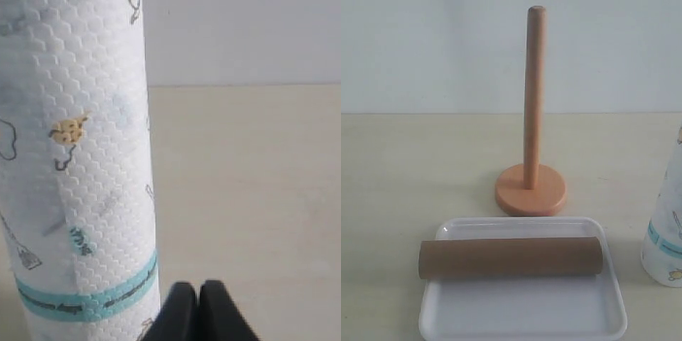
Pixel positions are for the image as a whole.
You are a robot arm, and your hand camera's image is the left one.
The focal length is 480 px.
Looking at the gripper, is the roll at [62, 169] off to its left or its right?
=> Left.
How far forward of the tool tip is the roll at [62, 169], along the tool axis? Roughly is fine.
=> Approx. 10 centimeters.
